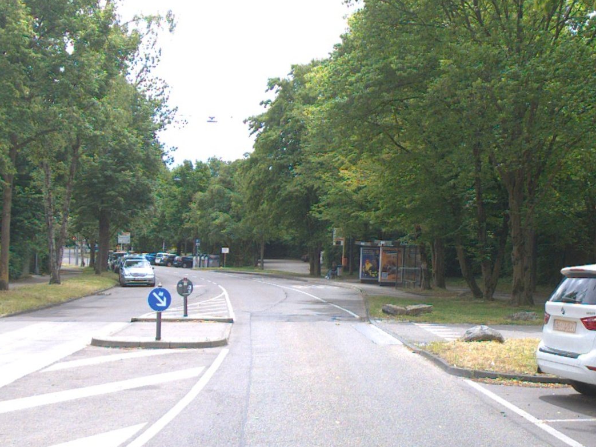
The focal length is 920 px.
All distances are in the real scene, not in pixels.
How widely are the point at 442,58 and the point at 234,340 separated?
12.1 meters

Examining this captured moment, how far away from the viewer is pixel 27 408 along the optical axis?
30.8ft

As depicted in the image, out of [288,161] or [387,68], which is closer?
[387,68]

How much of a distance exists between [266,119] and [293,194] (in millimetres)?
6981

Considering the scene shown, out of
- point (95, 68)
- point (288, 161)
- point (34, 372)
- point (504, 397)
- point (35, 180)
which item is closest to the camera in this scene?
point (504, 397)

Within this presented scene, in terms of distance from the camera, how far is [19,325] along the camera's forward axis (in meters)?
20.9

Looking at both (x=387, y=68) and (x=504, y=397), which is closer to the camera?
(x=504, y=397)

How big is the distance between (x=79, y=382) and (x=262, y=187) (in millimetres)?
65547

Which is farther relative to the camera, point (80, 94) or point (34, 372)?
point (80, 94)

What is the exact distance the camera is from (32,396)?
1031cm

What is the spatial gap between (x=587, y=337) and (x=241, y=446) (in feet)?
14.3

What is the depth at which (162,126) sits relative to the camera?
62.5 m

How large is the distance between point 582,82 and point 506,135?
118 inches

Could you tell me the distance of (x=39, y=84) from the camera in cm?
3109

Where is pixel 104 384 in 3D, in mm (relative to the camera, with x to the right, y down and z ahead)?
(-2327, 1861, 11199)

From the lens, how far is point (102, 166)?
5395cm

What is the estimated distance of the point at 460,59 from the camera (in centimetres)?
2541

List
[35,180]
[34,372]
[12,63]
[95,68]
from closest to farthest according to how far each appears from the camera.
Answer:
[34,372] < [95,68] < [12,63] < [35,180]

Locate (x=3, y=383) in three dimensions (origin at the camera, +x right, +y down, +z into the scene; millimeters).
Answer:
(-3598, 1870, 11403)

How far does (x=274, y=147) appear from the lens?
252ft

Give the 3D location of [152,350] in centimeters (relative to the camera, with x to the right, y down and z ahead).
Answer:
(-243, 203, 1550)

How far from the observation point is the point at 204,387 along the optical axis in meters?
11.1

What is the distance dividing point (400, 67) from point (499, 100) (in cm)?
293
